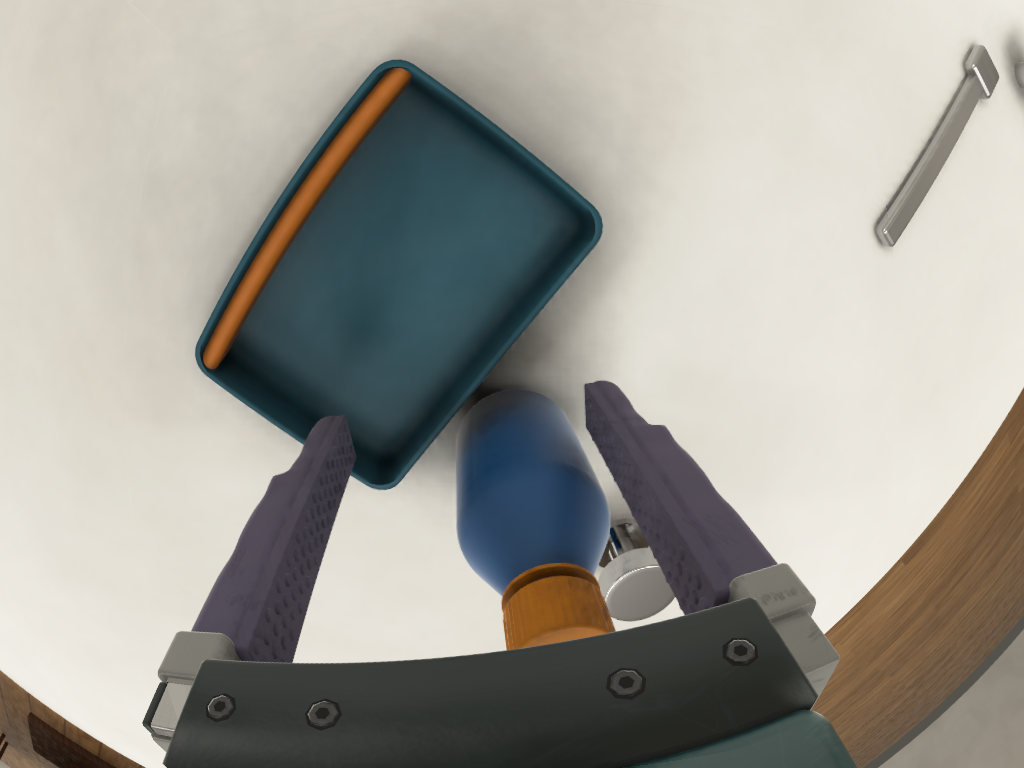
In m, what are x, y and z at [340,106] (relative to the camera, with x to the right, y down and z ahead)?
(-0.066, -0.107, 0.163)

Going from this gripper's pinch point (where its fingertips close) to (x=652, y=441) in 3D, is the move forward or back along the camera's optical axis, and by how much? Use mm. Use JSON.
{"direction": "back", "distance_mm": 44}

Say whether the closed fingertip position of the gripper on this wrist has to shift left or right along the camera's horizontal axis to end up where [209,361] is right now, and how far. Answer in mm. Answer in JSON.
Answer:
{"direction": "left", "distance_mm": 104}

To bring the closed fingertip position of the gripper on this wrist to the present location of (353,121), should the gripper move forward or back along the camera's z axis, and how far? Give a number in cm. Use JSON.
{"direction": "back", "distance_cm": 2.1}

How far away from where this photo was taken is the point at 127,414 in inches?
7.73

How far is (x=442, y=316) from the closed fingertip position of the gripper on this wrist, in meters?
0.05

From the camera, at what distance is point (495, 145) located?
0.17m

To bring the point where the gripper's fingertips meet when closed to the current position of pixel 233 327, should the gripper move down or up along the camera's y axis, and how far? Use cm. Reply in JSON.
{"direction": "up", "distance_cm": 3.4}

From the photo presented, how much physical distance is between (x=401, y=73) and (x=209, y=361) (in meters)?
0.13

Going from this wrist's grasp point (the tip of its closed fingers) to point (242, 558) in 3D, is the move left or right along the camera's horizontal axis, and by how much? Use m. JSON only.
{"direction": "left", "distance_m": 0.043}

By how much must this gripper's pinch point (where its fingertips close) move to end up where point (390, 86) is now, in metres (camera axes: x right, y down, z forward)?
(-0.026, -0.113, -0.024)

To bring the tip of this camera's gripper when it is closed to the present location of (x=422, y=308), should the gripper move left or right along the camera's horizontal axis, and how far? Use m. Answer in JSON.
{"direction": "left", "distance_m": 0.020}

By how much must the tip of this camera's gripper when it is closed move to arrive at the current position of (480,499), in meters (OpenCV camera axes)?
(0.006, 0.022, -0.019)

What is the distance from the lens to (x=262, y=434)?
0.21m

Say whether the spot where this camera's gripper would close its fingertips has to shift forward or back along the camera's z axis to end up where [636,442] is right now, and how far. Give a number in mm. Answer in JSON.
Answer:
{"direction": "back", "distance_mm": 42}

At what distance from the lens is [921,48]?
164mm

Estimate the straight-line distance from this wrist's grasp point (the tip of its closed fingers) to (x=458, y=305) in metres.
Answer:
0.05

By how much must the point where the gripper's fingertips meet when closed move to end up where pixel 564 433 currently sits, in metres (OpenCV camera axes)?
(0.034, 0.005, 0.012)
